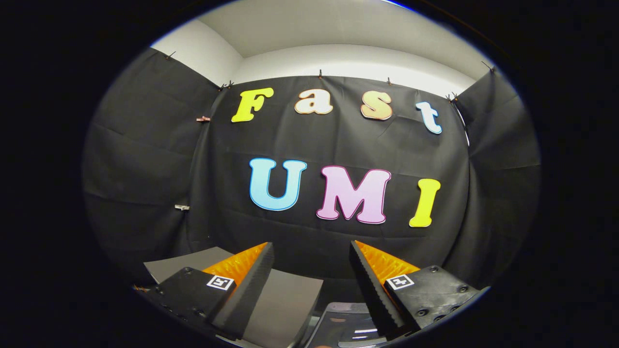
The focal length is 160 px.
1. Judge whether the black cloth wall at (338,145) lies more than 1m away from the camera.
No.
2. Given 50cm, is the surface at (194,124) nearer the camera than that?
No.
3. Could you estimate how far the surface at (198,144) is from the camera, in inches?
35.3in.
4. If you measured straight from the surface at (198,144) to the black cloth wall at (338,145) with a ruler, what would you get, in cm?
93.7cm.
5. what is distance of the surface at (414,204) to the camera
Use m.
0.683m.
